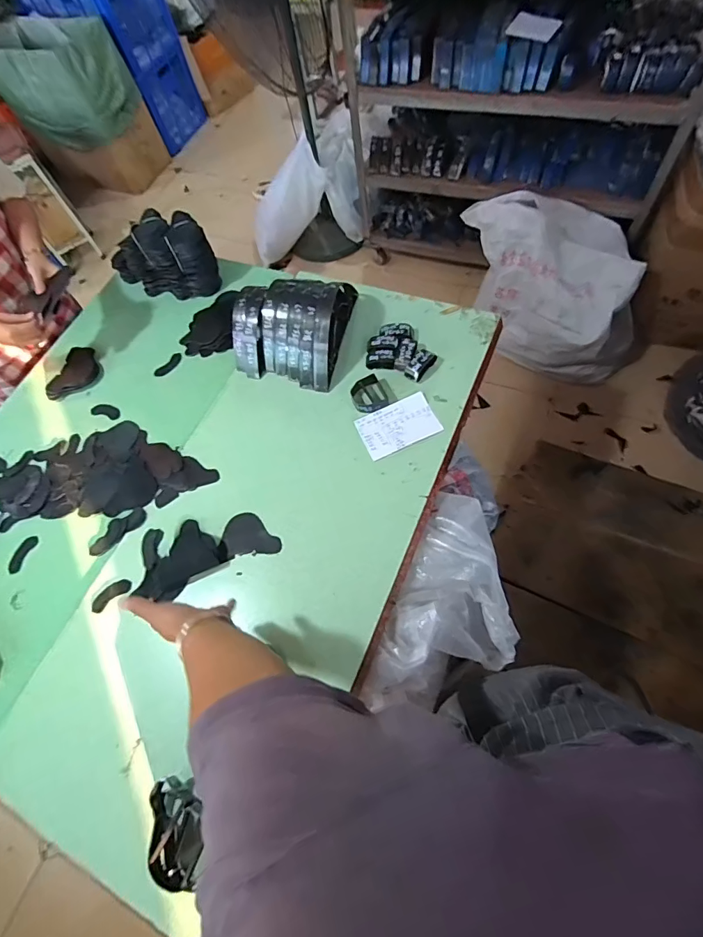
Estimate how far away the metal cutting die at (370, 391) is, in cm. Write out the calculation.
Opposite edges: (360, 379), (376, 411)
Physical size ~ 7.7 cm
Size in pixels = sqrt((376 - 360)**2 + (411 - 379)**2) = 36 px
Focal length ~ 430 px
Depth = focal length * physical size / size in pixels = 430 * 7.7 / 36 = 92.0 cm
